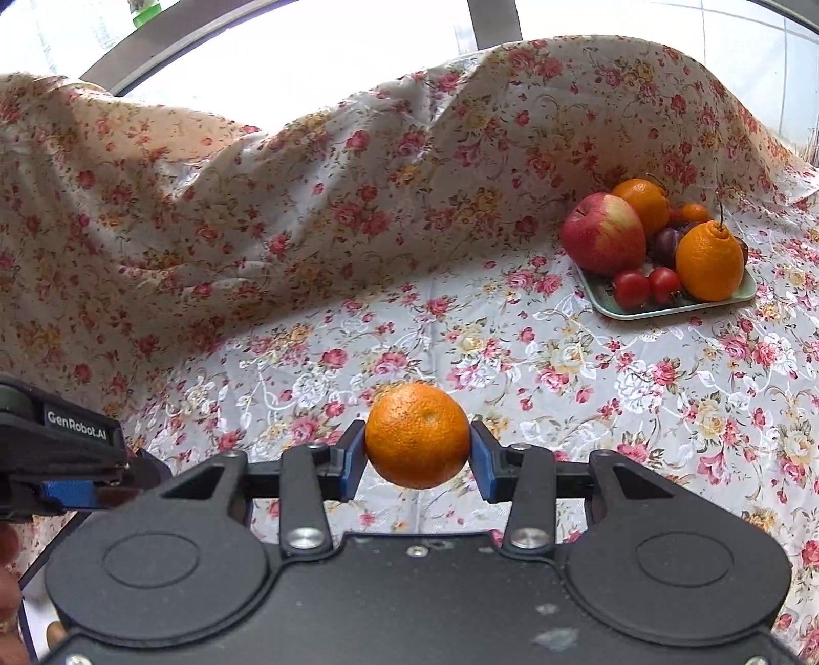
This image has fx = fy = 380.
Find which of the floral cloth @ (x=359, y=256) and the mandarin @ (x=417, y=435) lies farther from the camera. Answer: the floral cloth
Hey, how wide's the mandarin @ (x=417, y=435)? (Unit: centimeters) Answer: 3.4 centimeters
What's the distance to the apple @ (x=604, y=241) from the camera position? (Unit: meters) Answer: 0.280 meters
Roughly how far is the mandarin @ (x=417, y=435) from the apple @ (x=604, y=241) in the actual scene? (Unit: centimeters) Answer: 24.7 centimeters
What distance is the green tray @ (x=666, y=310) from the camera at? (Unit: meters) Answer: 0.271 meters
